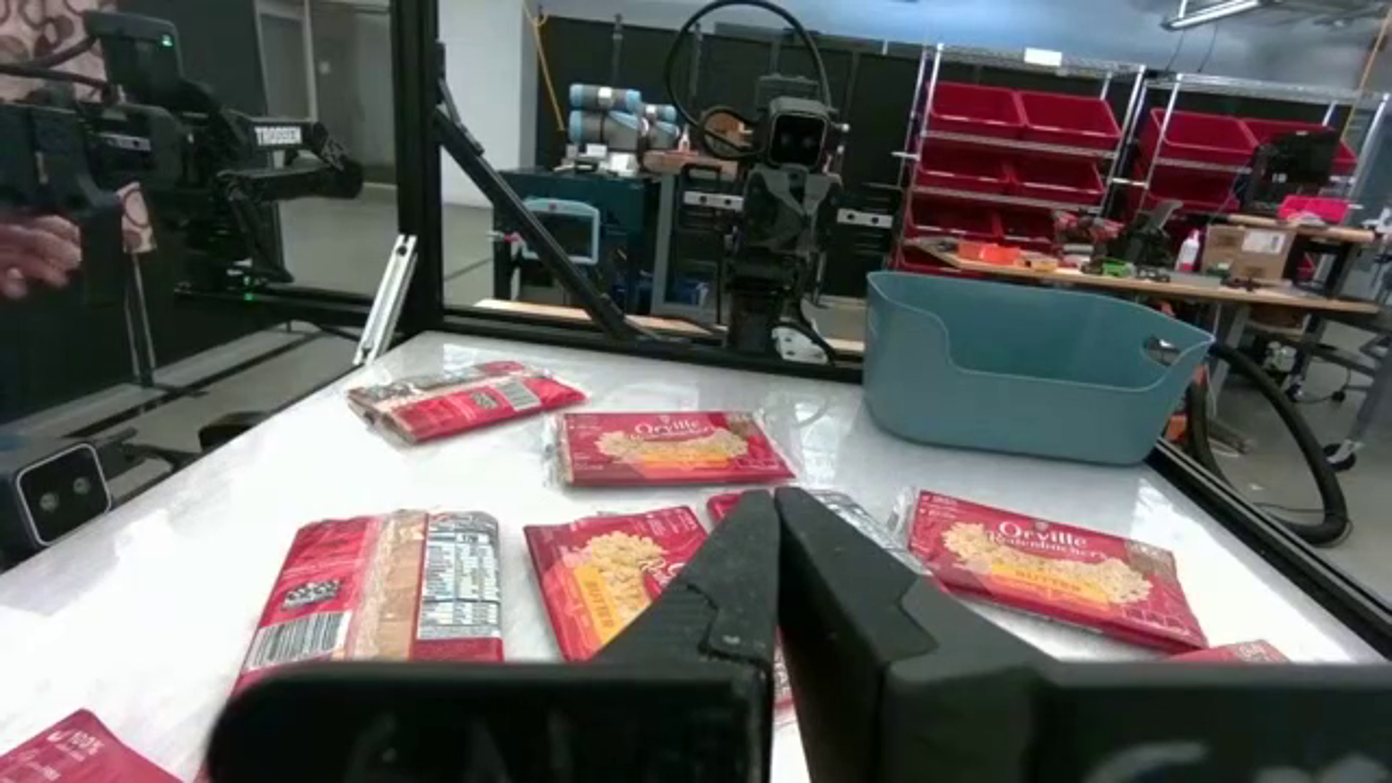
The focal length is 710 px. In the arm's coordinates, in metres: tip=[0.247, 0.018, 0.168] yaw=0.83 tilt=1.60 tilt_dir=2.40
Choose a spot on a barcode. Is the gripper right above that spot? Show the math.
Barcode: at (288, 642)
Going straight down, the gripper lands: below the image
Offset right in the image ≈ -0.170 m
Offset up in the image ≈ 0.148 m
Image right, in the arm's axes = (cos(yaw), sin(yaw)) = (cos(0.83), sin(0.83)) = (0.675, 0.738)
Image up, in the arm's axes = (-sin(yaw), cos(yaw)) = (-0.738, 0.675)
Move = offset right * image right + offset up * image up = -0.170 * (0.675, 0.738) + 0.148 * (-0.738, 0.675) = (-0.224, -0.026) m
Goal = tip + move = (0.247, 0.018) + (-0.224, -0.026) = (0.023, -0.008) m
Distance to move = sqrt((-0.224)^2 + (-0.026)^2) = 0.226 m
Lined up (within 0.02 m)? 0.226 >= 0.02, so no
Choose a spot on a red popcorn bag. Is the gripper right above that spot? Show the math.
Red popcorn bag: at (1075, 575)
Going straight down, the gripper lands: below the image
Offset right in the image ≈ 0.222 m
Offset up in the image ≈ 0.253 m
Image right, in the arm's axes = (cos(yaw), sin(yaw)) = (cos(0.83), sin(0.83)) = (0.675, 0.738)
Image up, in the arm's axes = (-sin(yaw), cos(yaw)) = (-0.738, 0.675)
Move = offset right * image right + offset up * image up = 0.222 * (0.675, 0.738) + 0.253 * (-0.738, 0.675) = (-0.037, 0.335) m
Goal = tip + move = (0.247, 0.018) + (-0.037, 0.335) = (0.210, 0.353) m
Distance to move = sqrt((-0.037)^2 + 0.335^2) = 0.337 m
Lined up (within 0.02 m)? 0.337 >= 0.02, so no
